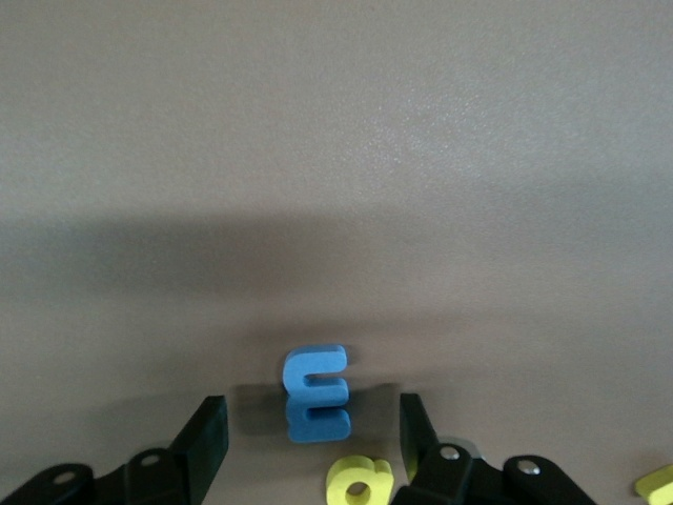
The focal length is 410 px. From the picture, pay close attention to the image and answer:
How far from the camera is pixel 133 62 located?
0.138m

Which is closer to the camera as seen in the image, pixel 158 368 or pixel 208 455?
pixel 208 455

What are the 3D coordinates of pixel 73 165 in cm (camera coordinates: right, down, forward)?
(-9.4, -3.2, 14.2)

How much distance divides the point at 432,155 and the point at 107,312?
13.4 cm

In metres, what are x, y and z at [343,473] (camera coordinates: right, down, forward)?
(0.001, 0.086, 0.160)

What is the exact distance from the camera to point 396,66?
0.143m

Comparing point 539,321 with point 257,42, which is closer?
point 257,42

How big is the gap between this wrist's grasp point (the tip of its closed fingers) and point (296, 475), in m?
0.028

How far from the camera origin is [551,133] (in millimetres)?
150

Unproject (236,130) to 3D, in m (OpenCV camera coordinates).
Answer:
(-0.037, -0.044, 0.143)

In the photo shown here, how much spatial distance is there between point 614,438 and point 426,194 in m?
0.132

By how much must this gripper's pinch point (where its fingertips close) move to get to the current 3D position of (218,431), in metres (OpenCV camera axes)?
(-0.033, 0.000, -0.020)

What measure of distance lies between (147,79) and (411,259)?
4.45 inches

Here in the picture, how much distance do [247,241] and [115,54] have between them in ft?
0.254

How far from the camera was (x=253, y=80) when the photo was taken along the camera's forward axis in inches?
5.56

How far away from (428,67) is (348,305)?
0.298 ft

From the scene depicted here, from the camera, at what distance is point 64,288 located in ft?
0.487

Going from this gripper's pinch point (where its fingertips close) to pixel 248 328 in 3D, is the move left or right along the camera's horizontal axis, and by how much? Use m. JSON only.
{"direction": "left", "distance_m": 0.024}

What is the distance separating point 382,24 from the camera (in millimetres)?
141

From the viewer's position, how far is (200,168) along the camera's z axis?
0.475 feet

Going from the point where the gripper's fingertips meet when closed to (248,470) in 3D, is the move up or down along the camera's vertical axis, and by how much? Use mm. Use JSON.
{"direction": "down", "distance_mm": 24}

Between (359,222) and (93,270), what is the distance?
0.325ft

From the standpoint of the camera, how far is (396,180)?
5.88 inches

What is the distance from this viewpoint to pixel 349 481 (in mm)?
160

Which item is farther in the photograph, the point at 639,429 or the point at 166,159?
the point at 639,429
